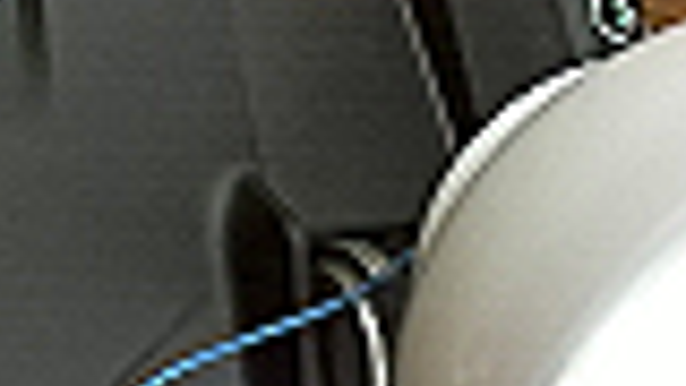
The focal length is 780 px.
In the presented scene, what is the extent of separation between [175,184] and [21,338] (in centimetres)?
12.1

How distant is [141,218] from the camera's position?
0.445m

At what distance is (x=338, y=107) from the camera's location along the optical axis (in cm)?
57.9

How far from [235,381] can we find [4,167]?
0.177 meters

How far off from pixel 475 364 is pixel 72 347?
310mm

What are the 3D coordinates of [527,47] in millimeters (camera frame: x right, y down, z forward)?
(150, -121, 646)

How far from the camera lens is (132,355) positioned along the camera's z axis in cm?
42.2

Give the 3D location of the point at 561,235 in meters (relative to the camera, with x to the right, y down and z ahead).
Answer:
(0.042, 0.008, 0.156)

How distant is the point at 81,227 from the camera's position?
0.430m

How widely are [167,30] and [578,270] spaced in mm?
392

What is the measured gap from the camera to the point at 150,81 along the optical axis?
0.473m

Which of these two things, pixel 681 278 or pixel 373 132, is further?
pixel 373 132

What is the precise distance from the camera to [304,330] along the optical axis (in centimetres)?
43.5

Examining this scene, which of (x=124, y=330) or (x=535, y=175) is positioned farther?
(x=124, y=330)

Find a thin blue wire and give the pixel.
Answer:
(184, 364)

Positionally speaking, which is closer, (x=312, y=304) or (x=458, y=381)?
(x=458, y=381)

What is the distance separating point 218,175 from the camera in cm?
47.4

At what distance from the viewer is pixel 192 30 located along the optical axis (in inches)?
19.49
